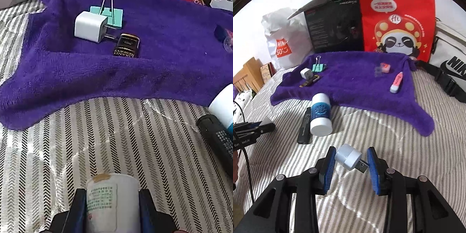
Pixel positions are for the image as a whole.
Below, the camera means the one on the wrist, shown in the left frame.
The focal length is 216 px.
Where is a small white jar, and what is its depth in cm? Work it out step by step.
Location: (111, 206)
Endpoints: (86, 208), (139, 208)
Apparent span = 139 - 86 = 53 px
Physical span ≈ 2.5 cm
Depth = focal length · physical span / apparent span = 216 · 2.5 / 53 = 10.2 cm
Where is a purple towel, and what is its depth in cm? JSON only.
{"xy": [168, 65], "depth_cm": 15.9}
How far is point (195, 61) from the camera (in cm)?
23.1
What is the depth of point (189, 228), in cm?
12.6
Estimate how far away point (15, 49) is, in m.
0.203
